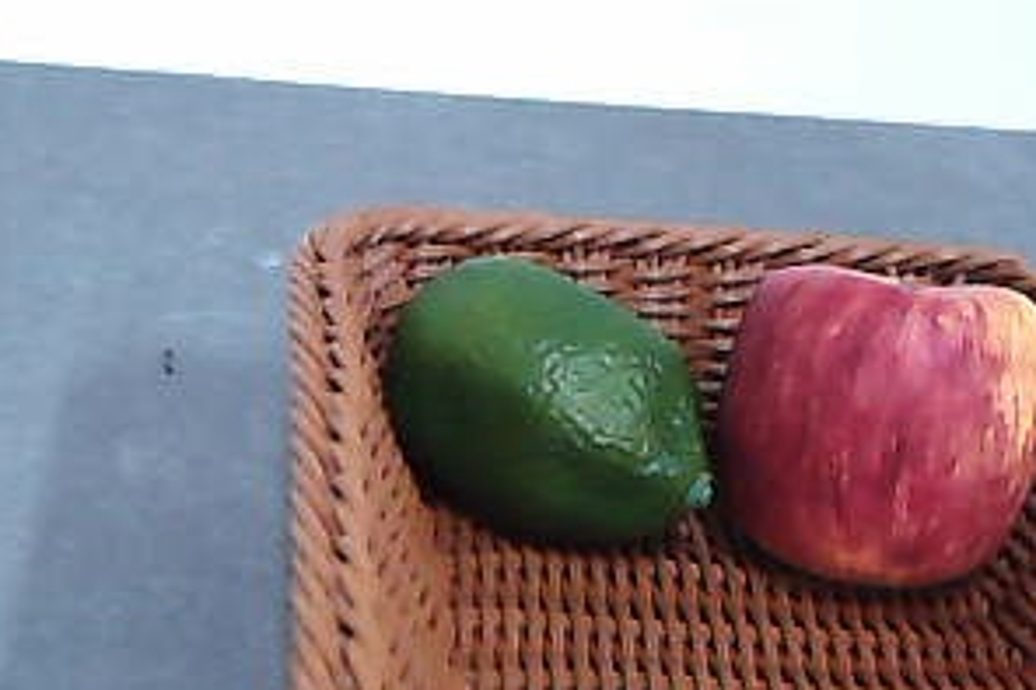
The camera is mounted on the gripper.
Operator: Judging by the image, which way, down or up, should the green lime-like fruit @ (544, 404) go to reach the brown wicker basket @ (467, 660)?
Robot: Down.
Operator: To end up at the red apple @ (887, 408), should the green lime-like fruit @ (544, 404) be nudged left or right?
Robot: Right.
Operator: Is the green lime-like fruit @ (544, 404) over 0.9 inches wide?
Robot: Yes.
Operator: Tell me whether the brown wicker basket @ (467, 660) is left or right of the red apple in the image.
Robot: Left.
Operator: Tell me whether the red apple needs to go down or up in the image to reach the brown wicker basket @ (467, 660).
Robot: Down.
